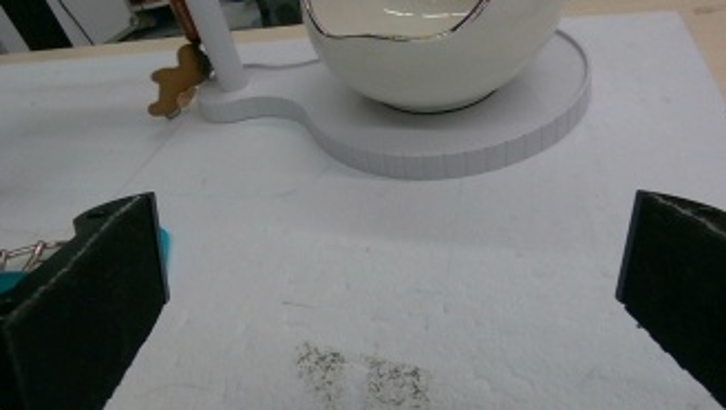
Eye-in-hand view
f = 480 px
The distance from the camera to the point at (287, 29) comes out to 48.1 centimetres.
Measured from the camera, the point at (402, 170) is 24.4 centimetres away.
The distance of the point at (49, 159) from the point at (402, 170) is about 26.1 centimetres.
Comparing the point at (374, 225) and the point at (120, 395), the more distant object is the point at (374, 225).
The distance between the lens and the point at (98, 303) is 7.3 centimetres.
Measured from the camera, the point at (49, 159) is 33.2 centimetres away.
